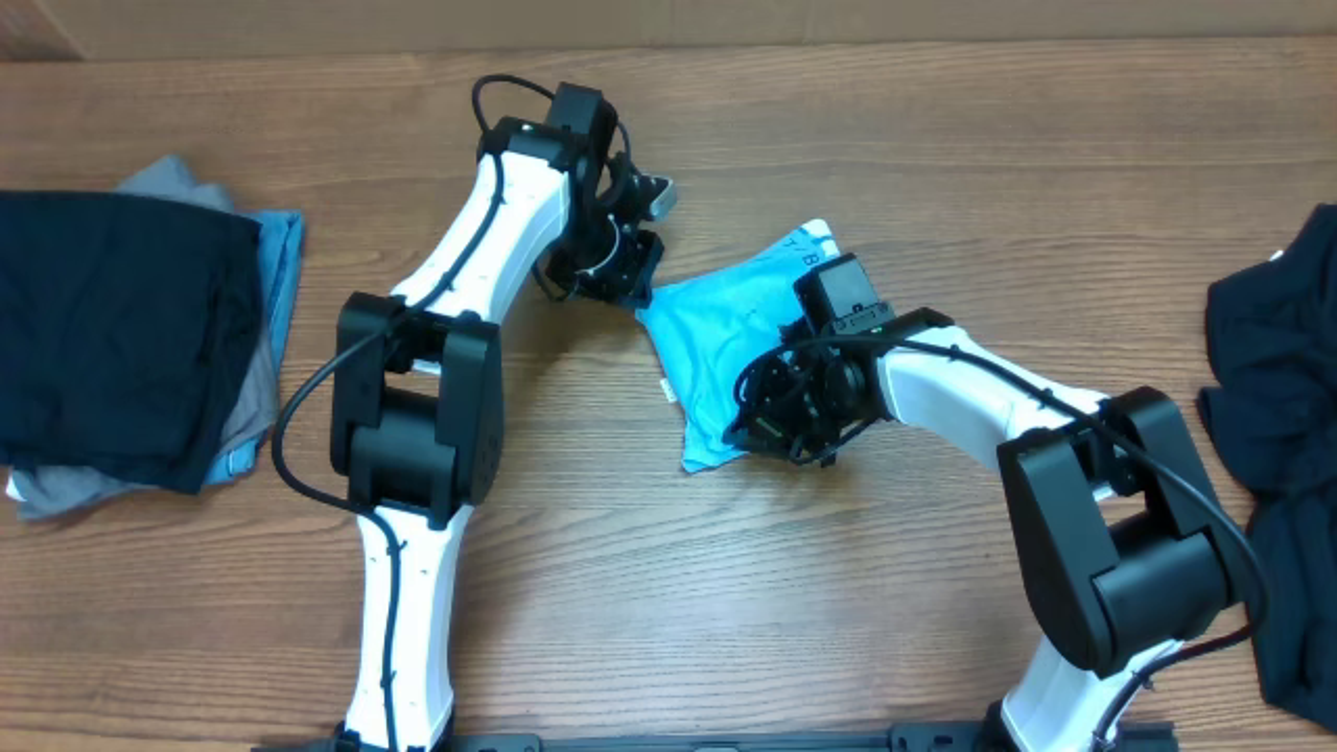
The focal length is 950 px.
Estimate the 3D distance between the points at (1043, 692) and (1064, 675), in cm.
4.8
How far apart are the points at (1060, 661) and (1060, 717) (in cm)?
6.2
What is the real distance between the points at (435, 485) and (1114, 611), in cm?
38.1
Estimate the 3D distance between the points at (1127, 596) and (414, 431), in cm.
40.3
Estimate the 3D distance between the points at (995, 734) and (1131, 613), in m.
0.283
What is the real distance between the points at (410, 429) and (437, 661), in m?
0.196
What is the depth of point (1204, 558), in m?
0.480
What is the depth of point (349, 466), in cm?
58.4
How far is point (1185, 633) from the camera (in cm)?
51.0
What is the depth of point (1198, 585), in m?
0.478
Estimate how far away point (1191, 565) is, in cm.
47.9
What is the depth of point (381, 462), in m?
0.580
